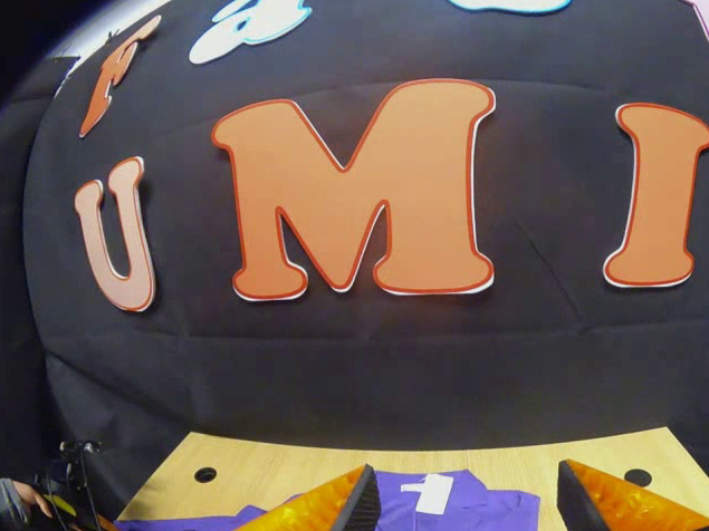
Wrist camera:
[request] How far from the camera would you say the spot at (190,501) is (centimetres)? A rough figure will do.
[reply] 49 cm
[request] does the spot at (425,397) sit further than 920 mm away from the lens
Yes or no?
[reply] No
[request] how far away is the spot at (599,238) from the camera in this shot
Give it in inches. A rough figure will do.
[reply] 15 in
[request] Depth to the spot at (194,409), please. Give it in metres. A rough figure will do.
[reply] 0.65 m
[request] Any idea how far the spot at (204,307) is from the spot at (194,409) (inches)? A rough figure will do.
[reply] 12 in
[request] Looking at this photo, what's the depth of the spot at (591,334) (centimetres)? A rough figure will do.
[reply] 41 cm
